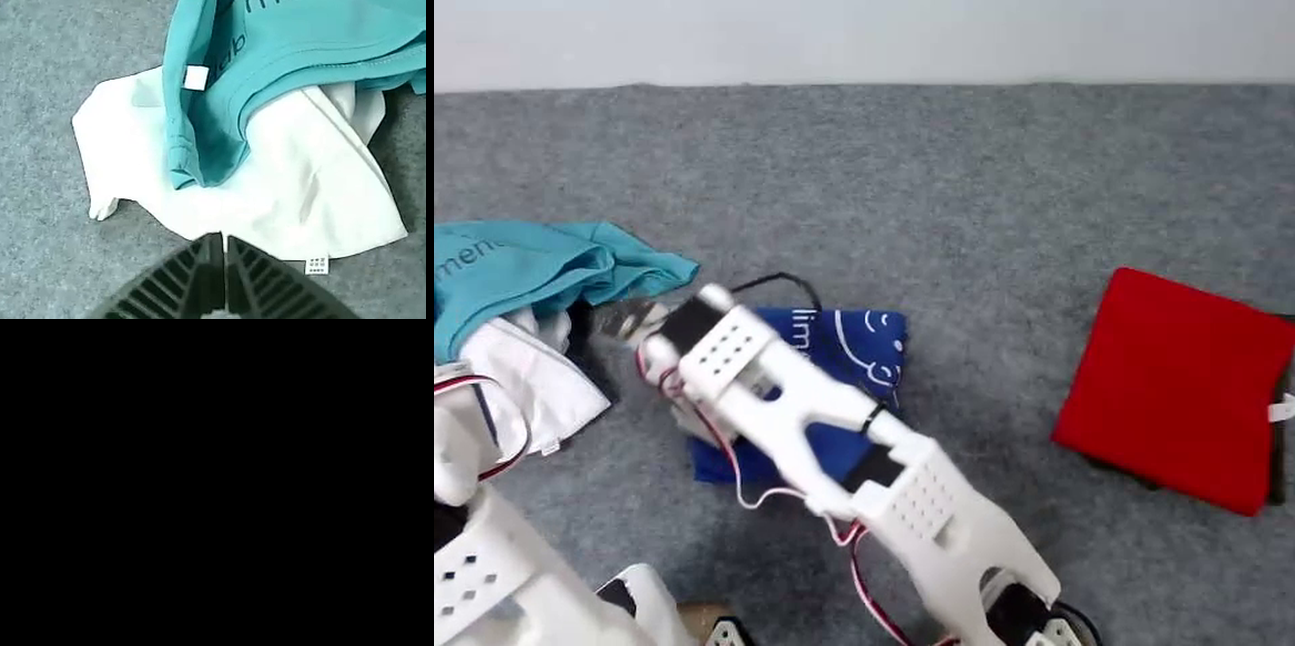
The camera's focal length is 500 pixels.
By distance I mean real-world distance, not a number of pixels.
Measured point to point, point (98, 54) and point (124, 61) are 1.0 inches apart.
The distance from the white shirt @ (274, 179) to point (162, 138) is 3.2 inches.
Comparing the white shirt @ (274, 179) and point (98, 54), the more distant object is point (98, 54).
The distance from the camera to point (23, 49) is 17.2 inches.
Point (163, 210) sits 12.6 inches from the camera.
